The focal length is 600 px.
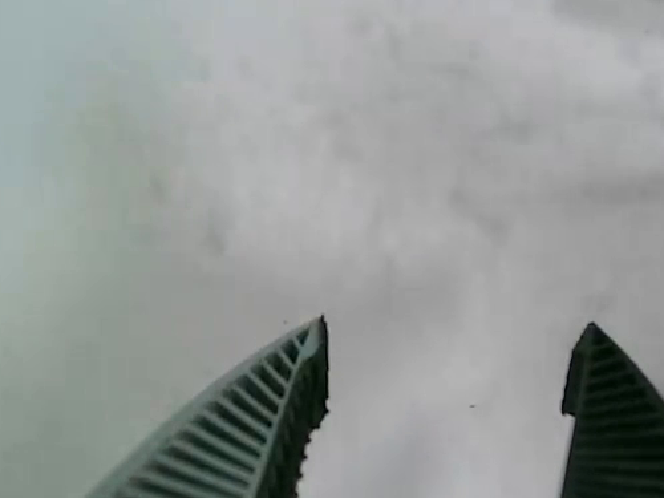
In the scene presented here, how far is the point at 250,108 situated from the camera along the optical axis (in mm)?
195

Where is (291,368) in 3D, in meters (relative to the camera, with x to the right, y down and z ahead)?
(-0.007, 0.021, 0.109)

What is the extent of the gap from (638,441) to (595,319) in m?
0.075

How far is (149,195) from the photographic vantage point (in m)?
0.199

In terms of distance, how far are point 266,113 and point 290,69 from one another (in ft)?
0.053

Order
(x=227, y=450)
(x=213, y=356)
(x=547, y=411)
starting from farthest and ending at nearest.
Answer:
1. (x=213, y=356)
2. (x=547, y=411)
3. (x=227, y=450)

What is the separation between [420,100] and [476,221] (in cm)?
4.1

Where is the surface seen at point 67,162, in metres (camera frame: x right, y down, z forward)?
(-0.090, -0.029, 0.209)

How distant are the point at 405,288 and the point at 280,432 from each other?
0.278 feet

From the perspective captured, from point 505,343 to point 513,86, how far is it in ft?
0.247

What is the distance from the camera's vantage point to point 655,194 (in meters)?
0.161

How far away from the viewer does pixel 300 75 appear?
7.58 inches

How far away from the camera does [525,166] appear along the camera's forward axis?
171 millimetres

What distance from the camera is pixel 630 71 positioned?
0.167 metres

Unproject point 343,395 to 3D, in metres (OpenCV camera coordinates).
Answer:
(0.003, 0.042, 0.174)

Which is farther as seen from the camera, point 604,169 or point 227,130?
point 227,130

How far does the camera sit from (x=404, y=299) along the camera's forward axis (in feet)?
0.570

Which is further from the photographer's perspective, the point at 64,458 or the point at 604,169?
the point at 64,458

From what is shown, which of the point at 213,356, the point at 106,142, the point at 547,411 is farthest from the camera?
the point at 106,142

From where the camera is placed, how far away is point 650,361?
156 mm

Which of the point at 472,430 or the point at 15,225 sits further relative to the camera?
the point at 15,225

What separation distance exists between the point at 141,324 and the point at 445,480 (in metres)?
0.103

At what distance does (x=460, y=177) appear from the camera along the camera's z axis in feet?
0.574
